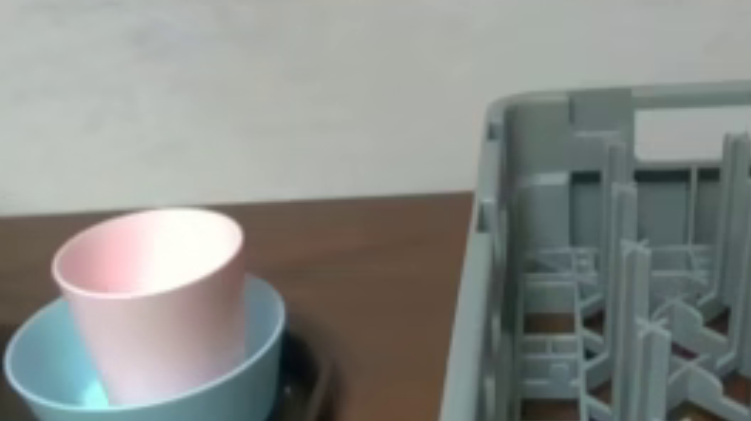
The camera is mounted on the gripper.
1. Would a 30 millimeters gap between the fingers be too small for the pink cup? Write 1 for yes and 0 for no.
1
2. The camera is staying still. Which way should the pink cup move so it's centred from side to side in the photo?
Right.
